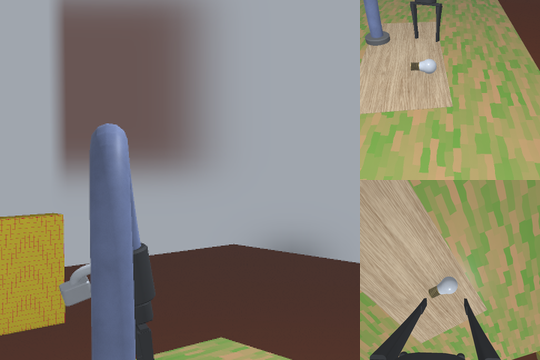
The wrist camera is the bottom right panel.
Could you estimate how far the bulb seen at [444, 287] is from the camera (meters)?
0.209
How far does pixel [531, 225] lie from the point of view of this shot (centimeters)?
21.2
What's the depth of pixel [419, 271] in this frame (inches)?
9.3
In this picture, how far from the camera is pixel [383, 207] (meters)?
0.188
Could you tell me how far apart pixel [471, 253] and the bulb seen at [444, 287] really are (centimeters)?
10.8
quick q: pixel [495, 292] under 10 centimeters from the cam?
No.
